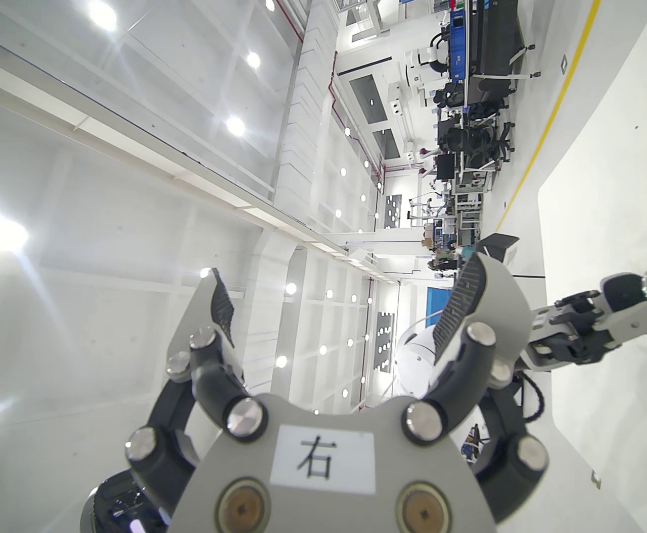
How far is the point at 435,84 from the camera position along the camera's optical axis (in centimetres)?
388.2

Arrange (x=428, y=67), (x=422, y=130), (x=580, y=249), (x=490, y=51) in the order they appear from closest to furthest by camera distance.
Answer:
(x=580, y=249) < (x=490, y=51) < (x=428, y=67) < (x=422, y=130)

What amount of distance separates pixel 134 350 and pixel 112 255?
4.572 feet

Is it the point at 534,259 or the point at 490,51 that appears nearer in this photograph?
the point at 490,51

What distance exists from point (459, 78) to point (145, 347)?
213.75 inches

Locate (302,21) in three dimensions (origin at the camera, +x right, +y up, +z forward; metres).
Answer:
(-0.580, 5.229, 5.114)

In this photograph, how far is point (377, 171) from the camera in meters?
7.130

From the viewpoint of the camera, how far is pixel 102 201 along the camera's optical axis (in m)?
3.029

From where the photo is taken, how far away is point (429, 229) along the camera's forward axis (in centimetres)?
577.0

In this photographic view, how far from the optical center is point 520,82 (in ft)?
9.509

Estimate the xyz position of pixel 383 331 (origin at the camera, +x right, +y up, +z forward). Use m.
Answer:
(1.646, -2.214, 6.948)

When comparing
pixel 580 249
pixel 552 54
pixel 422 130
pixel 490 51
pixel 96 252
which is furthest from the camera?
pixel 422 130

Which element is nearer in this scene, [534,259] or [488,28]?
[488,28]

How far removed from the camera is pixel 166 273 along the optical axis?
3.638 meters

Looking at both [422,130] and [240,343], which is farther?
[422,130]

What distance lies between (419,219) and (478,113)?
2851 millimetres

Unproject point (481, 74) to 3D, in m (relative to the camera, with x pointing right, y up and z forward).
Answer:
(1.680, 1.972, 2.509)

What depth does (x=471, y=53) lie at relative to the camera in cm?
231.1

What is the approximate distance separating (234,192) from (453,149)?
3.787 meters

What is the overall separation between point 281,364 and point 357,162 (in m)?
5.397

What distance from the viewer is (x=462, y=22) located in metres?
2.119

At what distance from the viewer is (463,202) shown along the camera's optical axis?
5604 millimetres

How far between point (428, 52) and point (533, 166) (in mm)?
2063
